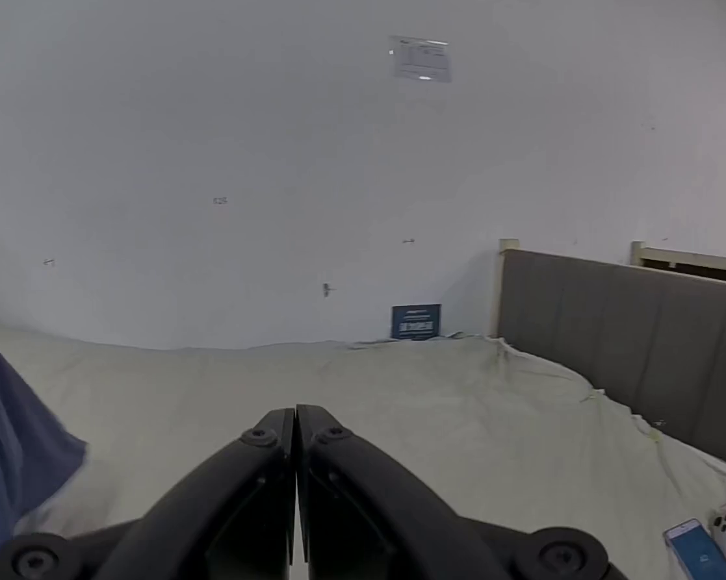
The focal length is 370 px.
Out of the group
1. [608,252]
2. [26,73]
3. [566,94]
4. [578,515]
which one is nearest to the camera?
[578,515]

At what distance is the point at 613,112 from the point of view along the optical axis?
1.32 m

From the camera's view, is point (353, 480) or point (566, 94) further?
point (566, 94)

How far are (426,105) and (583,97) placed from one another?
0.78 m

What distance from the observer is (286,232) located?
1.13 m

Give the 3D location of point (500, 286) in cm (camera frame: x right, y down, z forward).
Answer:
(46.7, -0.6, 121.6)

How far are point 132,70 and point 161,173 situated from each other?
0.39 m

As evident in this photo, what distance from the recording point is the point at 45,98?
0.84 m

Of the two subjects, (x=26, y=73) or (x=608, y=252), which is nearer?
(x=26, y=73)

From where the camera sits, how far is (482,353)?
1.05 meters

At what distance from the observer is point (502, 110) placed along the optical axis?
3.967ft

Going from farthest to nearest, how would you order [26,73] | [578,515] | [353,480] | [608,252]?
[608,252]
[26,73]
[578,515]
[353,480]

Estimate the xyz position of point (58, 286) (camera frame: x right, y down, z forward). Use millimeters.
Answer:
(-1045, 15, 983)

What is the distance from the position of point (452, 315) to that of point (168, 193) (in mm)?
1047

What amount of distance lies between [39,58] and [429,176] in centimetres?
151.6

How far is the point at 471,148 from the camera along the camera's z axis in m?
1.21

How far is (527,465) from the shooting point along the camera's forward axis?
54.5 cm

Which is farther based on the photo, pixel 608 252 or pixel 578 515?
pixel 608 252

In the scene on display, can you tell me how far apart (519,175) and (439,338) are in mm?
663

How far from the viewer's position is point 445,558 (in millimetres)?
51

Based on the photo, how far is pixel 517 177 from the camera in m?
1.27

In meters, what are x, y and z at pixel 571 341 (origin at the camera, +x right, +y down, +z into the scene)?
(0.524, 0.138, 0.841)

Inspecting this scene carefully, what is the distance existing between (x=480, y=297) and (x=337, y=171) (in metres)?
0.68
